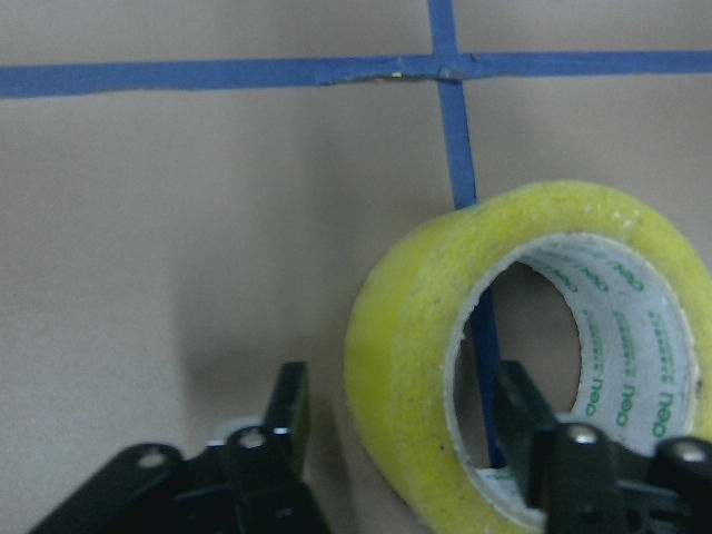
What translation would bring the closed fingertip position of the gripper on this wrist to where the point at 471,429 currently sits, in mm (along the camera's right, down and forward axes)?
(27, 21, 30)

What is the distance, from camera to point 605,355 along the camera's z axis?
0.191 m

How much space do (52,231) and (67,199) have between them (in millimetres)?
11

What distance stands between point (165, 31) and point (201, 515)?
146mm

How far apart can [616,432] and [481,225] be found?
9.8 cm

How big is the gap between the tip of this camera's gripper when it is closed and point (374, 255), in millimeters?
49

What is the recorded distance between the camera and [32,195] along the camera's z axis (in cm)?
15.7

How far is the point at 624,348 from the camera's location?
181 millimetres

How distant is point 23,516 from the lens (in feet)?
0.498

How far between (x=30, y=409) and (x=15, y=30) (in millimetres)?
115

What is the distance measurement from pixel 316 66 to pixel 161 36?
0.051 m

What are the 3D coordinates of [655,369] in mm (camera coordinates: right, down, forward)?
(95, 34, 170)

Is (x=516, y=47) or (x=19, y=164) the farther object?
(x=516, y=47)

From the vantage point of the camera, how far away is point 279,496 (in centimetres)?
8.4

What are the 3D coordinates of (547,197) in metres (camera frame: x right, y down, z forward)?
(0.051, -0.019, 0.146)

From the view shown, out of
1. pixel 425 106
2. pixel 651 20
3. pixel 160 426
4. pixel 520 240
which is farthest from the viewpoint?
pixel 651 20

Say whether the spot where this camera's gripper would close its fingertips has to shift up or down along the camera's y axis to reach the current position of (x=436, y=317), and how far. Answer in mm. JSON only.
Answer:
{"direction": "up", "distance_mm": 25}

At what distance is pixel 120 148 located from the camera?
16.4 cm

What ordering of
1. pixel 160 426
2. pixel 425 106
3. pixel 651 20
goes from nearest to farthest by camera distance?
pixel 160 426 < pixel 425 106 < pixel 651 20

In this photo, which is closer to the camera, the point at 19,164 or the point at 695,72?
the point at 19,164

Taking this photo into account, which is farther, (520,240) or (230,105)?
(230,105)

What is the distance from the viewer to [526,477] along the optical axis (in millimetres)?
126

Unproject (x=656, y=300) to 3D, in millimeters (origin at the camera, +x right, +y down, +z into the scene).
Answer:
(91, 11, 161)

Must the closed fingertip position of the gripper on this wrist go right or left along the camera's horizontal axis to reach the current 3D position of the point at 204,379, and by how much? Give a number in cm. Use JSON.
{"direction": "left", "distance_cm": 6.3}

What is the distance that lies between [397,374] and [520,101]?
126 mm

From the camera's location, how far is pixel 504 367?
0.151 m

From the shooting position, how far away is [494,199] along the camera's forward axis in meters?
0.146
